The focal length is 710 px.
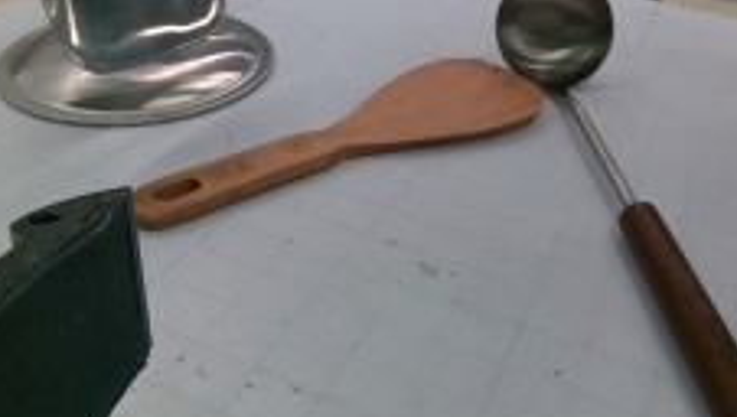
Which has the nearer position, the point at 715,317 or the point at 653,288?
the point at 715,317

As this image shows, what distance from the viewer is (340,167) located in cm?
33.1

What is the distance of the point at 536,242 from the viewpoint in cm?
29.2

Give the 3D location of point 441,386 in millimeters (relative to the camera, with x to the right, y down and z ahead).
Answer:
(24, 57, 230)

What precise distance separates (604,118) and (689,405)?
199 mm

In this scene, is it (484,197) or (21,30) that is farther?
(21,30)

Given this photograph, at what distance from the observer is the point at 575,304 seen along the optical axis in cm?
26.3

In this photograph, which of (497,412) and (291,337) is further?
(291,337)

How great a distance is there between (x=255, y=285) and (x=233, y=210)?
1.88 inches

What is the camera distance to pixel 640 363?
0.788ft

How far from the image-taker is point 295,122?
1.199ft

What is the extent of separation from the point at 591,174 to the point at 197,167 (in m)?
0.184

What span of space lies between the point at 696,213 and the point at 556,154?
7.3cm

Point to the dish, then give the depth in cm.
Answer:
[210,83], 38.4 cm

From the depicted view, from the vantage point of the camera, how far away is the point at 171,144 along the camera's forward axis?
1.122 feet

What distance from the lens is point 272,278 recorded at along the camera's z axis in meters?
0.268

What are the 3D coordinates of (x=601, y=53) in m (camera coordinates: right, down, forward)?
(0.134, -0.089, 0.395)

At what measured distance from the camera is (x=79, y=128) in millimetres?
349
